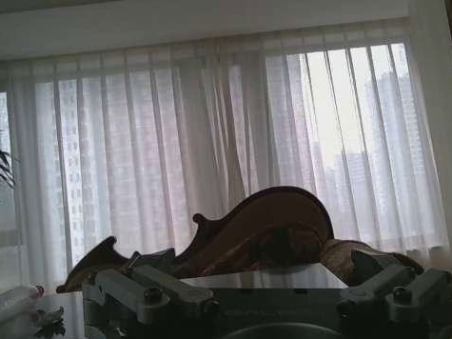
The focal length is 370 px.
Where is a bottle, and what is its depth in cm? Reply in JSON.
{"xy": [4, 306], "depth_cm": 77.7}
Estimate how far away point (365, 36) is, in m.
3.020
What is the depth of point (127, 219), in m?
2.841
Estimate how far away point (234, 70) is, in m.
2.998
